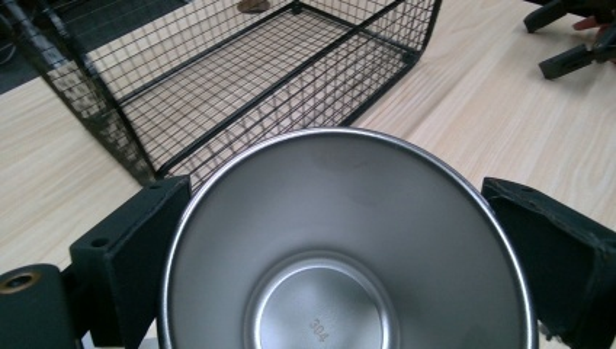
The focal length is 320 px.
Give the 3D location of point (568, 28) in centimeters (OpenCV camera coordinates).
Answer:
(34.3, -19.3, 41.2)

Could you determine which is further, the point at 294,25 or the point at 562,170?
the point at 294,25

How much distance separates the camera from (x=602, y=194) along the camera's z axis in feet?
0.859

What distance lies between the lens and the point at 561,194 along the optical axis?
0.263 metres

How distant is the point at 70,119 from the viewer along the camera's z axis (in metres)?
0.325

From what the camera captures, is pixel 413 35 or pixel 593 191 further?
pixel 413 35

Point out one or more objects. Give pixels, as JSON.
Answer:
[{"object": "steel cup", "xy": [349, 246]}]

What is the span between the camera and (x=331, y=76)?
13.98 inches

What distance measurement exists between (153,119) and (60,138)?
3.55 inches

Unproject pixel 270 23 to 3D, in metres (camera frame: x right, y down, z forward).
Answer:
(-0.051, -0.206, 0.430)

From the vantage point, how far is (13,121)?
1.066 feet

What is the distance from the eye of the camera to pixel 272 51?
0.390m

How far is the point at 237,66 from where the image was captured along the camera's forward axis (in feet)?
1.221

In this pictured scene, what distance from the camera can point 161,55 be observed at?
0.391m

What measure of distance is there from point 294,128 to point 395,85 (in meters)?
0.130

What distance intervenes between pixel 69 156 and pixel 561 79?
20.61 inches

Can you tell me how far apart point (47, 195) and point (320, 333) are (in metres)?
0.290

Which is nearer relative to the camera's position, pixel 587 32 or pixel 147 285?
pixel 147 285
